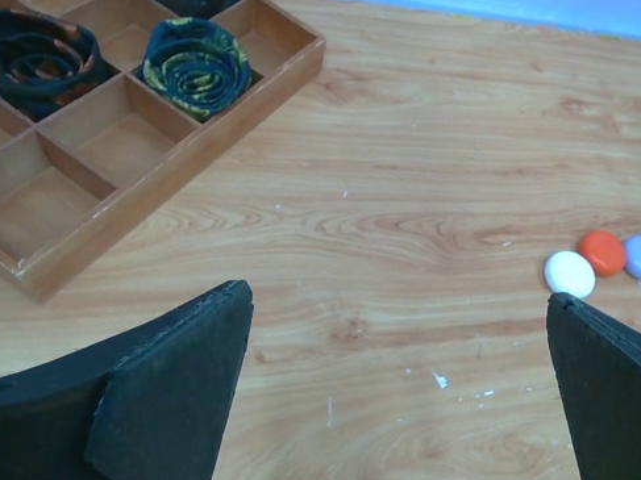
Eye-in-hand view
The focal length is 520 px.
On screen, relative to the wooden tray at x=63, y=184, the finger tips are lower.
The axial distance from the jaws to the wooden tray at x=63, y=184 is 0.21 meters.
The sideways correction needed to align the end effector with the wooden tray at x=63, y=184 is 0.27 meters to the left.
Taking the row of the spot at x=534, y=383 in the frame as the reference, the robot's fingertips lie above it.
